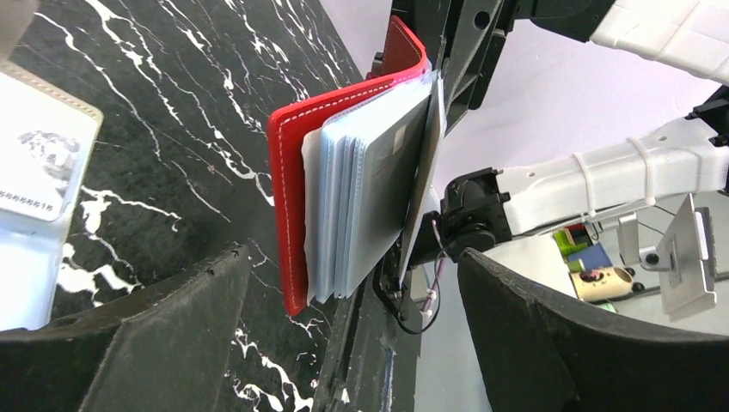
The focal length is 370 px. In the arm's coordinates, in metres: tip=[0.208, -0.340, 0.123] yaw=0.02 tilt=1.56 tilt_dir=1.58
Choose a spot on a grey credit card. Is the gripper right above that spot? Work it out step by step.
Grey credit card: pixel (391, 176)
Going straight down, the gripper lands at: (334, 259)
Offset right in the picture ≈ -0.002 m
Offset up in the picture ≈ 0.030 m
Picture right, in the arm's axes = (cos(yaw), sin(yaw)) = (cos(0.02), sin(0.02)) = (1.000, 0.020)
Picture up, in the arm's axes = (-sin(yaw), cos(yaw)) = (-0.020, 1.000)
Move = offset right · picture right + offset up · picture up = -0.002 · (1.000, 0.020) + 0.030 · (-0.020, 1.000) = (-0.003, 0.030) m
New position = tip + move = (0.208, -0.340) + (-0.003, 0.030) = (0.205, -0.310) m
Distance to move = √((-0.003)² + 0.030²) = 0.030 m
Lined up (within 0.02 m)? 0.030 ≥ 0.02, so no
